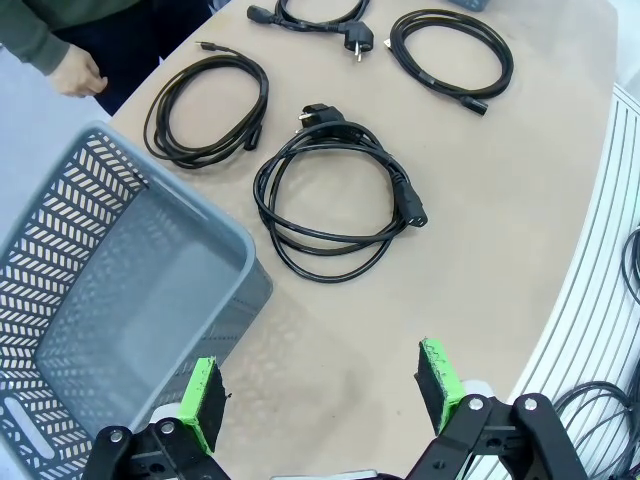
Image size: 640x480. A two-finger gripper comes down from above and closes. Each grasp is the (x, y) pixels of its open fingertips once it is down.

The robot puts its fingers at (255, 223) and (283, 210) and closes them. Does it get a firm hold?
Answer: No

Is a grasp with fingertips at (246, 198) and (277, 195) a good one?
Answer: No

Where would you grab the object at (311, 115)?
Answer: [[343, 172], [366, 119]]

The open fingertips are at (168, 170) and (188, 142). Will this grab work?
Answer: No

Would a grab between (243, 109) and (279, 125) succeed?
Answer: Yes

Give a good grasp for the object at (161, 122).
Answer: [[237, 113], [285, 102]]

